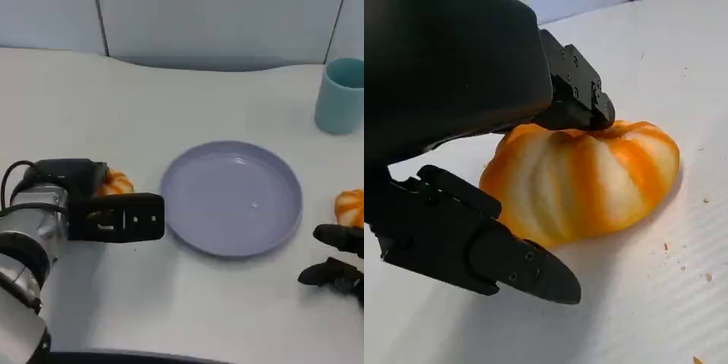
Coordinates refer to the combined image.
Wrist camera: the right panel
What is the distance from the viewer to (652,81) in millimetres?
254

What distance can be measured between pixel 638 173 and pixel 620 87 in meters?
0.146

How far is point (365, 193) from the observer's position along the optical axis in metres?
0.075

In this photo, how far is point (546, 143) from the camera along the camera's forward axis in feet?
0.518

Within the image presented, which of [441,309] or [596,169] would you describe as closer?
[596,169]

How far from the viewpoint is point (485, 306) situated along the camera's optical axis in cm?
16.0

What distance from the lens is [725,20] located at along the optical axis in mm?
275

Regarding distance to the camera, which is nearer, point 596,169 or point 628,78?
point 596,169

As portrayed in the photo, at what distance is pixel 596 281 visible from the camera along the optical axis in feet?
0.475

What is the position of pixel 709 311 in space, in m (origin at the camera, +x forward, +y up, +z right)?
(0.116, -0.052, 0.066)

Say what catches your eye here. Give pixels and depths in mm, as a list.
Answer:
- bread (584,178): 147 mm

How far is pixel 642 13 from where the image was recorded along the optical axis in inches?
14.36

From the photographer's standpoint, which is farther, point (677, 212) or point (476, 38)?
point (677, 212)

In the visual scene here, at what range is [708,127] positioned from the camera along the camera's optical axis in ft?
0.622

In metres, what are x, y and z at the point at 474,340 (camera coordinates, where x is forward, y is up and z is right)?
(0.148, -0.079, -0.035)

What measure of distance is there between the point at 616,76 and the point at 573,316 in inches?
8.94

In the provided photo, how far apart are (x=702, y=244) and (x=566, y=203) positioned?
0.221ft
